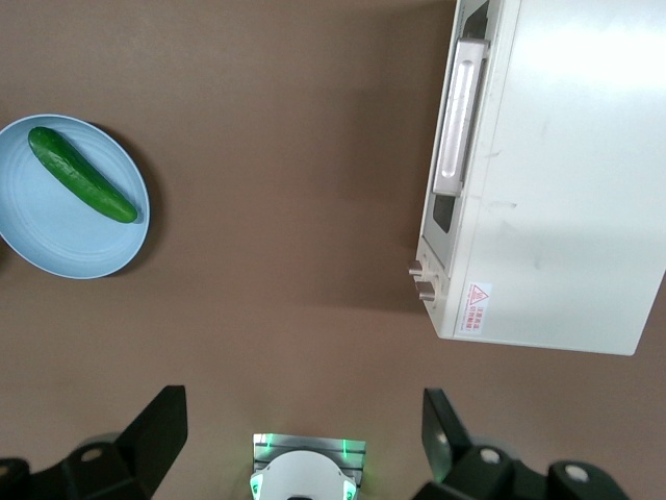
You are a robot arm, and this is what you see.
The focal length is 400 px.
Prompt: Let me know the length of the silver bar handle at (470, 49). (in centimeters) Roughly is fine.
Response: 13 cm.

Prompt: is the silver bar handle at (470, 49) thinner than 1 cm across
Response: Nope.

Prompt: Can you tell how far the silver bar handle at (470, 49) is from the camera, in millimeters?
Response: 335 mm.

